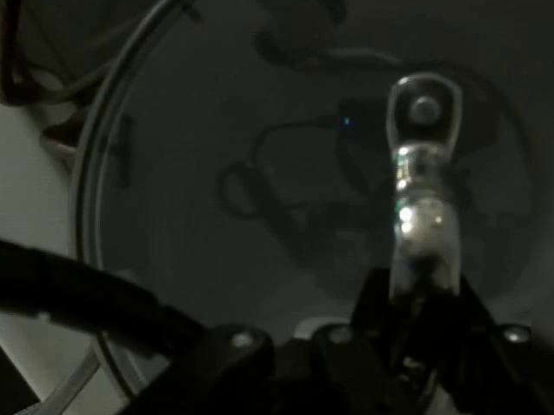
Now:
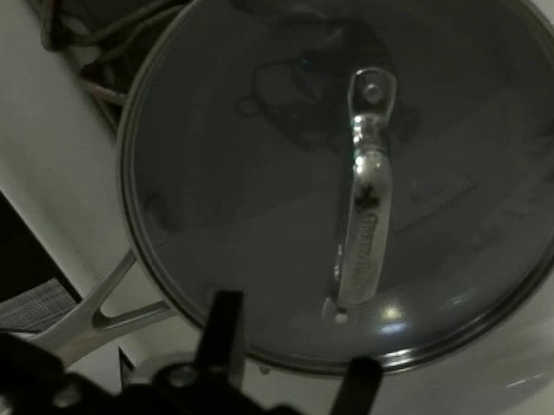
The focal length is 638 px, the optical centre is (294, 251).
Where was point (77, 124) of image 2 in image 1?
[49, 199]
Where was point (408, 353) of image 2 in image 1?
out of view
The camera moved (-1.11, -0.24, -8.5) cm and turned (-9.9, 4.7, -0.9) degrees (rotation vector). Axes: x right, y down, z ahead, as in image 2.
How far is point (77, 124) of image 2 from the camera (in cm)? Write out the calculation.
Same point in image 1: (49, 199)
Lens distortion: small
Without the rotation = (49, 199) rotated by (9.9, -4.7, 0.9) degrees = (-20, 77)
Disparity in x = -20 - 77 = -97 px
Pixels from centre = -20 - 294 = -314 px
Depth = (focal length * move right - pixels from centre * move ahead) / disparity = (638 * (-1.11) - (-314) * (-8.5)) / (-97) = (-708.18 - 2669) / (-97) = -3377.18 / (-97) = 34.8 cm
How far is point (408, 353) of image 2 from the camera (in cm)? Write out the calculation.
Same point in image 1: out of view, so can't triangulate
Estimated depth ≈ 31.9 cm
